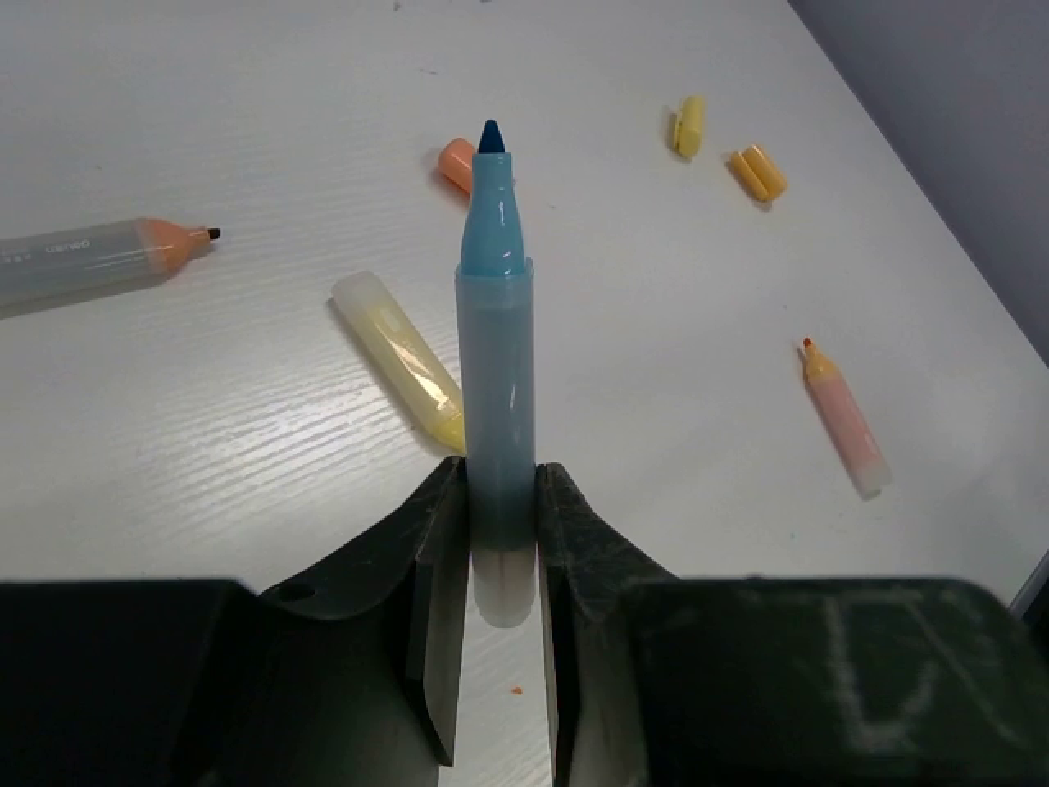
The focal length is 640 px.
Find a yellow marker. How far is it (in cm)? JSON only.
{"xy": [402, 358], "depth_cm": 27.7}
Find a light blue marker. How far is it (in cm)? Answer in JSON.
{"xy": [495, 377], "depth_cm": 11.7}
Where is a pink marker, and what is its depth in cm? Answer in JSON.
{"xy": [844, 418], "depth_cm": 39.8}
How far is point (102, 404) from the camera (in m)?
0.230
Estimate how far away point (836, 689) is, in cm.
3.1
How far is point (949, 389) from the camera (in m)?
0.484
